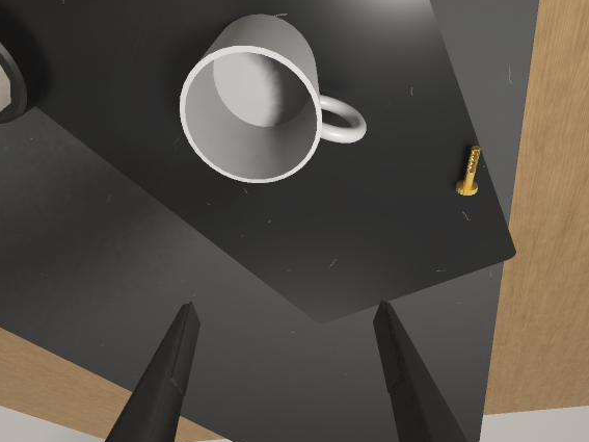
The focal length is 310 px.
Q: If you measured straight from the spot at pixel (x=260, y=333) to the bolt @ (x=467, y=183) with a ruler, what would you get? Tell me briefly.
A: Straight line: 15.7 inches.
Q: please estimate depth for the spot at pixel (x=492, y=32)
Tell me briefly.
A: 9.0 inches, roughly.
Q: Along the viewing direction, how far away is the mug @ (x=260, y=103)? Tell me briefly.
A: Somewhere near 10.3 inches.
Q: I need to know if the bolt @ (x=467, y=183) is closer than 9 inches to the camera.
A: no
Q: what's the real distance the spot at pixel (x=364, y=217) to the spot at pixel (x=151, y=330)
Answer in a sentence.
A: I get 16.5 inches.
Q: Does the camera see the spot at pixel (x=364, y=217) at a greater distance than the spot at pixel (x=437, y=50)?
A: yes
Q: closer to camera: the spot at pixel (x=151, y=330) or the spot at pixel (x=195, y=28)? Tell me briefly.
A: The spot at pixel (x=195, y=28), by the look of it.
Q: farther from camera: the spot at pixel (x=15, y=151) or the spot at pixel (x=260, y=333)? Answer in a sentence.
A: I'd go with the spot at pixel (x=260, y=333).
